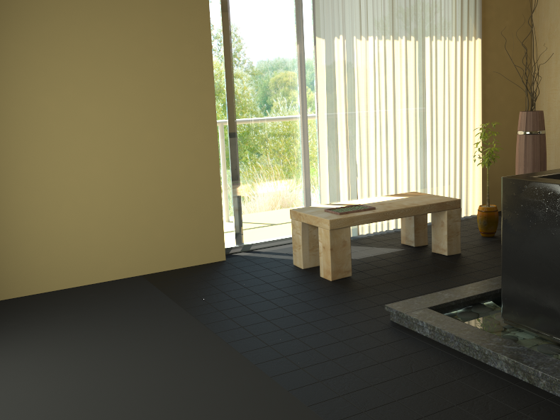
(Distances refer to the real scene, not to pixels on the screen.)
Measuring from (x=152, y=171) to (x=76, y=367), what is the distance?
5.71 ft

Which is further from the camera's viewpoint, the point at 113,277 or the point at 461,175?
the point at 461,175

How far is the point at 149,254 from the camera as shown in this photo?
4417mm

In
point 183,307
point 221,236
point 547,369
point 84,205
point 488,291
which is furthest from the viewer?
point 221,236

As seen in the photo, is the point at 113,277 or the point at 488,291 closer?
the point at 488,291

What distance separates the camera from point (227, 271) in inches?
173

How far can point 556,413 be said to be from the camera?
2262 mm

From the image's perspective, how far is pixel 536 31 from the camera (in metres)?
5.85

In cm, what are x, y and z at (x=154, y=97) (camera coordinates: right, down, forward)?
(-85, -77, 429)

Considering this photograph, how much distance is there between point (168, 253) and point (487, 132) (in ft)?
10.5

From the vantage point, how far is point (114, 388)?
2682mm

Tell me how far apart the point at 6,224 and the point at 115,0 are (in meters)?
1.59

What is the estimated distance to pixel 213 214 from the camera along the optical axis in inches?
181

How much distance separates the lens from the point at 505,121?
5.88 meters

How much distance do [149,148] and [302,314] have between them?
5.48 ft

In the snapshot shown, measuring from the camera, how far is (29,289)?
13.4 ft

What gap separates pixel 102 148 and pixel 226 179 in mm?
1005

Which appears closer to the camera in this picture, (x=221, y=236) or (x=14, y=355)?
(x=14, y=355)

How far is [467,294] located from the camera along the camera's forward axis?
11.0 ft

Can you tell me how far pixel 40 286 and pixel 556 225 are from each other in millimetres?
3108

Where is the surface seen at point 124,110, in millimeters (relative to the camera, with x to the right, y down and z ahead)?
(-1037, -667, 4202)

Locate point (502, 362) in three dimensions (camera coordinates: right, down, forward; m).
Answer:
(0.93, 0.64, 2.62)

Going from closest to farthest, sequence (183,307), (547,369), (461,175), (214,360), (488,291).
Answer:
(547,369)
(214,360)
(488,291)
(183,307)
(461,175)
